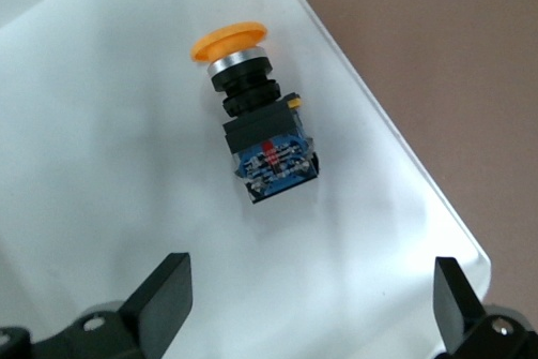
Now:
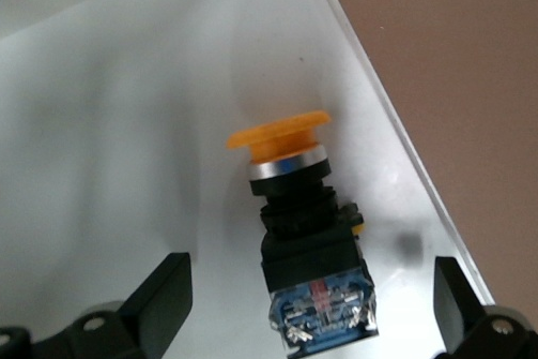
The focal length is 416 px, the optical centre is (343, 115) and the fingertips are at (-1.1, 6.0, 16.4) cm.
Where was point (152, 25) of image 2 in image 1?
out of view
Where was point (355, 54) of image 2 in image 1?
out of view
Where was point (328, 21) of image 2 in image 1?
out of view
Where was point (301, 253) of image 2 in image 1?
[252, 122]
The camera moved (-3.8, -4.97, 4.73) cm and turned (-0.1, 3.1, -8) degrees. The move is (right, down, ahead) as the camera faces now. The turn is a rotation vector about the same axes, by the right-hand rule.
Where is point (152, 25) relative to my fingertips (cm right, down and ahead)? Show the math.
Same point in image 1: out of view, so can't triangulate
Estimated depth ≈ 17.3 cm
Right of the camera = (x - centre x) × depth / focal length = (152 - 343) × 17.3 / 416 = -7.9 cm
Down from the camera = (y - centre y) × depth / focal length = (25 - 115) × 17.3 / 416 = -3.7 cm
From the fingertips = (right, down, depth) - fingertips = (-7.9, -3.7, 17.3) - (-1.1, 6.0, 16.4) = (-6.8, -9.7, 0.9) cm
Is that point where the fingertips would close? no
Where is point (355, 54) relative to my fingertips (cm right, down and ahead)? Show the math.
Same point in image 1: out of view, so can't triangulate
Estimated depth ≈ 17.4 cm
Right of the camera = (x - centre x) × depth / focal length = (355 - 343) × 17.4 / 416 = 0.5 cm
Down from the camera = (y - centre y) × depth / focal length = (54 - 115) × 17.4 / 416 = -2.6 cm
From the fingertips = (right, down, depth) - fingertips = (0.5, -2.6, 17.4) - (-1.1, 6.0, 16.4) = (1.6, -8.6, 1.0) cm
Is that point where the fingertips would close? no
